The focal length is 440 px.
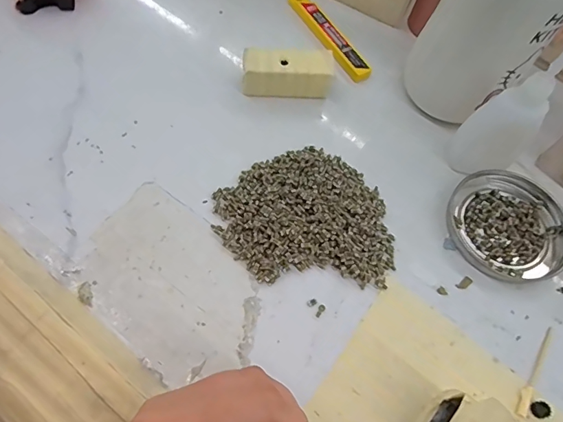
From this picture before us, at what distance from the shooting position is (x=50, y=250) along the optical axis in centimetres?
26.0

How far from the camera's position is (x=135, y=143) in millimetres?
304

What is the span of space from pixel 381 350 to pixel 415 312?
33 mm

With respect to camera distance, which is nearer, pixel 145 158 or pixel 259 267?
pixel 259 267

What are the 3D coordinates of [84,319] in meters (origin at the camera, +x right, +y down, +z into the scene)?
(-0.112, 0.062, 0.244)

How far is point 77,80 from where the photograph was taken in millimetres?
323

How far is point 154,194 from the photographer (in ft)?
0.94

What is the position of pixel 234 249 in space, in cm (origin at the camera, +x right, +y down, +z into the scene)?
(-3.0, 2.4, 27.4)

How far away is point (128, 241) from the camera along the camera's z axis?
10.62 inches

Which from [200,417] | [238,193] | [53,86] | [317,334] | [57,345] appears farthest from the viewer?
[53,86]

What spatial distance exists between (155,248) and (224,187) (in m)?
0.06

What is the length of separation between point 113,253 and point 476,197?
0.24m

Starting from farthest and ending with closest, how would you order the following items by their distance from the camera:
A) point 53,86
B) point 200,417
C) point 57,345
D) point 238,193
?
point 53,86, point 238,193, point 57,345, point 200,417

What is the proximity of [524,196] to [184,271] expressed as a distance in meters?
0.24

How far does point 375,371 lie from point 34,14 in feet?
1.21

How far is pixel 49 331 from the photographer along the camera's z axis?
0.23 metres

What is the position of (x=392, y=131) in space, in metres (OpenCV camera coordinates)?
(0.083, -0.060, 0.336)

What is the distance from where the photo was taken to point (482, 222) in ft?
1.00

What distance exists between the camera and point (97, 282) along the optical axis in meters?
0.26

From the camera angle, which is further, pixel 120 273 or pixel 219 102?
pixel 219 102

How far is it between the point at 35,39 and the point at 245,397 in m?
0.33

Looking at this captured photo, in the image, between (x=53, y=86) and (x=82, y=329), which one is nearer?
(x=82, y=329)

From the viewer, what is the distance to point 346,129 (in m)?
0.33
